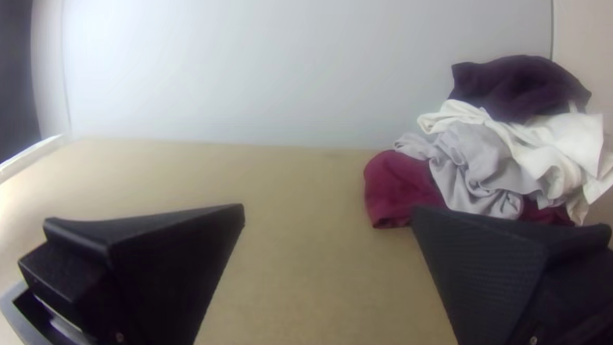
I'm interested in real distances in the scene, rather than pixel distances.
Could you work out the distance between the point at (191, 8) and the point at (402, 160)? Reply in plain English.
It's about 67.3 centimetres.
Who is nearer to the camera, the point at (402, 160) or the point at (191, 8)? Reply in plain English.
Going with the point at (402, 160).
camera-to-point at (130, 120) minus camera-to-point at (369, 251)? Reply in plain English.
Just about 51.2 centimetres.
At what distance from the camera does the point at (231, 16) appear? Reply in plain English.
Its depth is about 59.0 centimetres.
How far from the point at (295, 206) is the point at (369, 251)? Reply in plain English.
Straight line: 12.9 centimetres.
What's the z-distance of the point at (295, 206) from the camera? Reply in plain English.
The camera is 37.5 centimetres from the point at (295, 206).
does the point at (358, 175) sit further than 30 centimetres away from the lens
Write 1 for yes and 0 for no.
1
